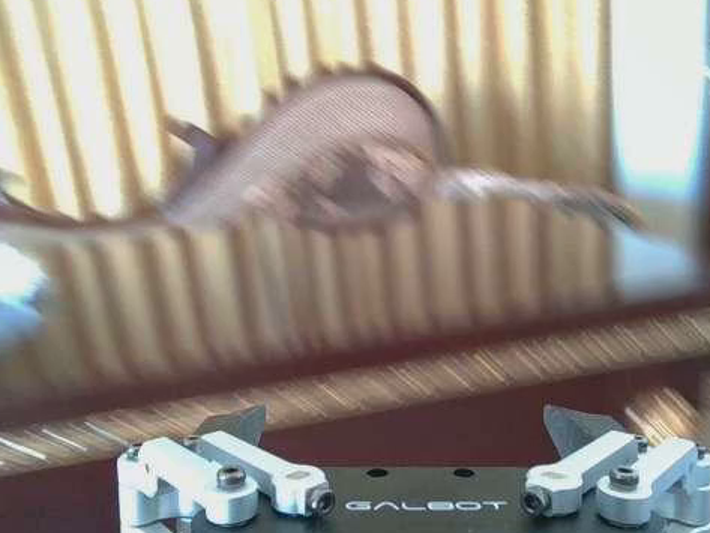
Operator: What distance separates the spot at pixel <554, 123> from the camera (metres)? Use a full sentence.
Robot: The spot at pixel <554, 123> lies at roughly 2.34 m from the camera.
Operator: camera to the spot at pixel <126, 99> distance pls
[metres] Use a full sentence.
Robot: Judging by eye, the spot at pixel <126, 99> is 2.20 m from the camera.
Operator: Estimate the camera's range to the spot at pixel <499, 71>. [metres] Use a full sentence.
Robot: Seen from the camera, the spot at pixel <499, 71> lies at a depth of 2.29 m.
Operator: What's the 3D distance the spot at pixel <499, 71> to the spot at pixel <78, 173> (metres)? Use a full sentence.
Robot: Measured point to point, the spot at pixel <499, 71> and the spot at pixel <78, 173> are 1.66 m apart.
